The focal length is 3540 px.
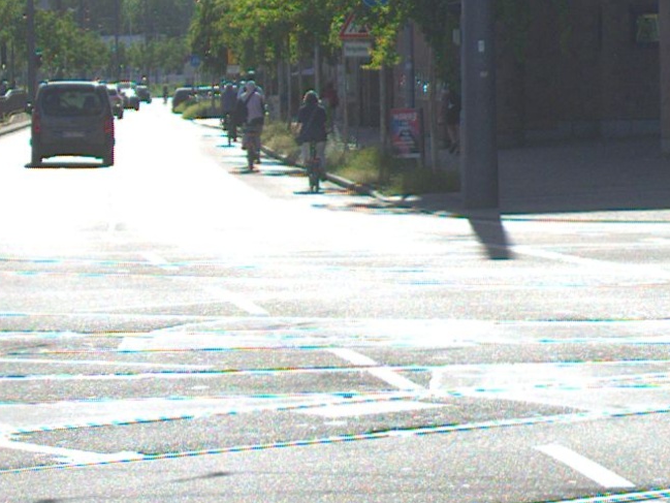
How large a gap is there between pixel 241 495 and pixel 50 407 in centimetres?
395

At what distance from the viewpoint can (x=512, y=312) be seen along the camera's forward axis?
23.4m

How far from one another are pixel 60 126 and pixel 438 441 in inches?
2354

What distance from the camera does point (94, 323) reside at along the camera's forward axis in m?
23.1

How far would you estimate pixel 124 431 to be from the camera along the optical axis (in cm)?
1633

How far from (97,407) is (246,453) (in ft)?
8.11

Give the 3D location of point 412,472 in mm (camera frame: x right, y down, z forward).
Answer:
(307, 875, 14138)

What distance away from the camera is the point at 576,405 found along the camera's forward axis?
17.0 metres

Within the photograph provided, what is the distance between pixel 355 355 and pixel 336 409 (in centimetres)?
313

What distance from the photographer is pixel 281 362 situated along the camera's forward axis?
65.1 feet

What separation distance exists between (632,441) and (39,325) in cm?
834

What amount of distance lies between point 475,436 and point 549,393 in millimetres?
2038

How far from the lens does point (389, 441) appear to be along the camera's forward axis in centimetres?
1564

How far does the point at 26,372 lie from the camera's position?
64.3 ft

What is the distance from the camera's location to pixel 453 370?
19160mm

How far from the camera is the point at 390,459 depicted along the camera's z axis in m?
14.7

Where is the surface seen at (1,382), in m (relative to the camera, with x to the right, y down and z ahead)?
(-1.78, 0.70, 18.97)

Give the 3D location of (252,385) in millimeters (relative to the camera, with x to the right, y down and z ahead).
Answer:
(-429, 695, 18477)
